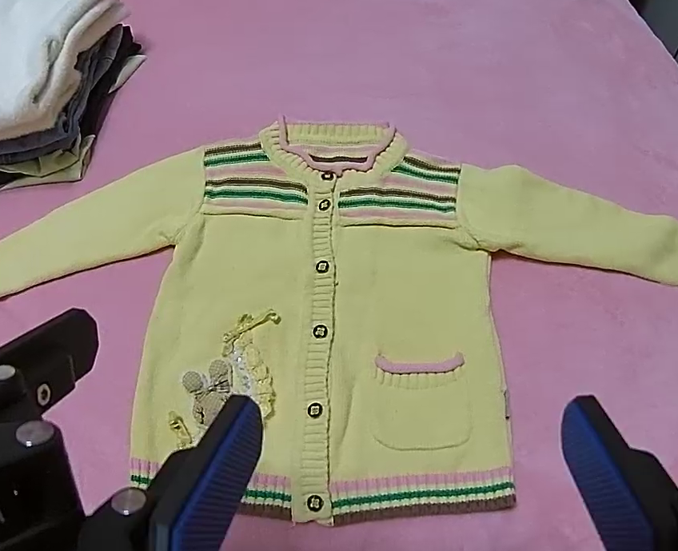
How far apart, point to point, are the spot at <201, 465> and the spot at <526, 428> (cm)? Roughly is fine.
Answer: 35 centimeters
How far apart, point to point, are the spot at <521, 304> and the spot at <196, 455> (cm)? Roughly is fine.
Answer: 40 centimeters
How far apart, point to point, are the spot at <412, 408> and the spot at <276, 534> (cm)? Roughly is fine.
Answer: 15 centimeters
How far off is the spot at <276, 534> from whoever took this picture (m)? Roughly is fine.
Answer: 0.34 meters
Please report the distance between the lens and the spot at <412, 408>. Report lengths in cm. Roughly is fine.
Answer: 39 centimeters
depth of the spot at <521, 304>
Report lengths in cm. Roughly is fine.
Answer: 44 centimeters
